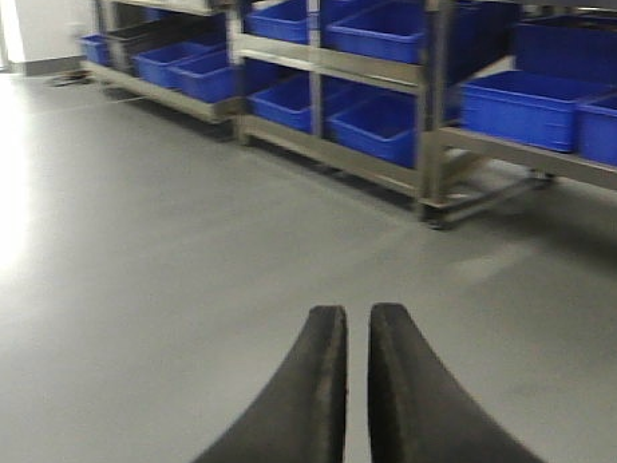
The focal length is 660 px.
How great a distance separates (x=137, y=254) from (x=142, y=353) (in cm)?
62.7

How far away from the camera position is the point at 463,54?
2.335m

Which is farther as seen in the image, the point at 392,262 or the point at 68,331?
the point at 392,262

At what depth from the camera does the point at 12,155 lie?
349.9cm

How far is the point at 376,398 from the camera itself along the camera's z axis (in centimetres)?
9.9

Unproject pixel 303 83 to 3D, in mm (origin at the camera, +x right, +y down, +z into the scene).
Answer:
(-30, -756, 3345)

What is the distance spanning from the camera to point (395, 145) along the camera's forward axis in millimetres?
2527

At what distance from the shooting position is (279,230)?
247.8 cm

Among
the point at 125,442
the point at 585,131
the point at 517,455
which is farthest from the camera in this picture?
the point at 585,131

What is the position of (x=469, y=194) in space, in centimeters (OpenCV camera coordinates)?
(66.9, -15.2, 272.0)

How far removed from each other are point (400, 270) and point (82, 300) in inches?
38.82

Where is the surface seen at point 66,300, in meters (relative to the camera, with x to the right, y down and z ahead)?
(-0.732, 0.207, 2.084)

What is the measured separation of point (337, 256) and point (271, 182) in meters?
0.790

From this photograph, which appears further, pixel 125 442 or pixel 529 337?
pixel 529 337

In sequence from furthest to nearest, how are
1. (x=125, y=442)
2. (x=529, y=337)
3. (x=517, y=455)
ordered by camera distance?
(x=529, y=337) > (x=125, y=442) > (x=517, y=455)

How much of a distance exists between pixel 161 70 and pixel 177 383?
8.286 feet

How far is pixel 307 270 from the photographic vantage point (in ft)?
7.123

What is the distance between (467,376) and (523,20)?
1.490 metres

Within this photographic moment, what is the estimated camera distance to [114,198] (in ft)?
9.417

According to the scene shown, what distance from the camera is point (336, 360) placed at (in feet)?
0.314

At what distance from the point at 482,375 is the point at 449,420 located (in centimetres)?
162.9

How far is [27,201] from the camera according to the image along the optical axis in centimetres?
288.9

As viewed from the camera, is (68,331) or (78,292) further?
(78,292)
